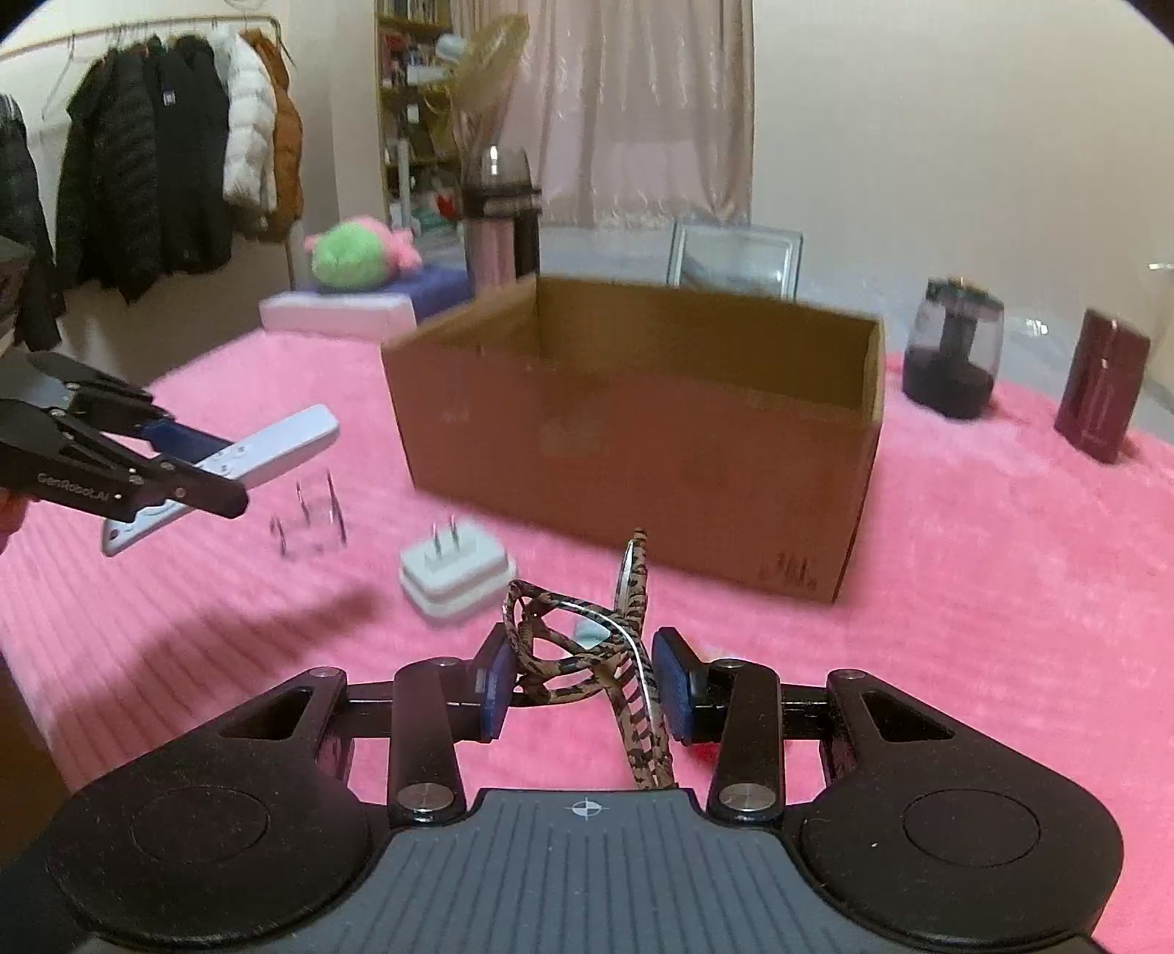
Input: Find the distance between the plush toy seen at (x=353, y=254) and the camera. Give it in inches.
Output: about 31 inches
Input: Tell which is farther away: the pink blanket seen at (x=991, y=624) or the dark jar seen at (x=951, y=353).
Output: the dark jar
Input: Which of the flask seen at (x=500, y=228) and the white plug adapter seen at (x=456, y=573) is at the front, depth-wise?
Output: the white plug adapter
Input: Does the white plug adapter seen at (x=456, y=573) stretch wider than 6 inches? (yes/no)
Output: no
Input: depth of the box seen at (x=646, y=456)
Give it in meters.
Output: about 0.31 meters
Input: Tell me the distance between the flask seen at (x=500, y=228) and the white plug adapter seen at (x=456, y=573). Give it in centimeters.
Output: about 62 centimeters
